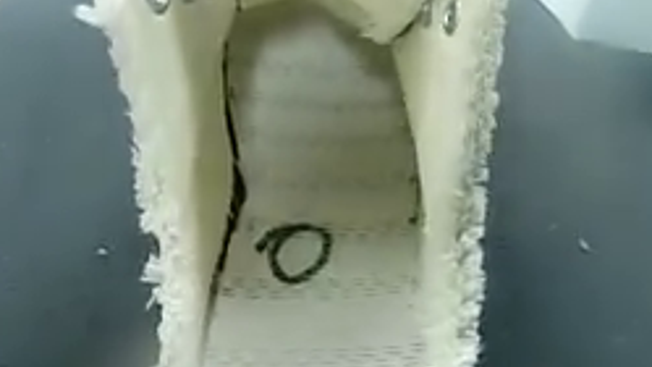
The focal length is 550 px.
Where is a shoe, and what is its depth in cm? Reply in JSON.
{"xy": [318, 190], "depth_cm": 19.6}
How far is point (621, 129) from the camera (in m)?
0.259
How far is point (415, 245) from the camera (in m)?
0.184
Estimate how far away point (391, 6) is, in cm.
16.2
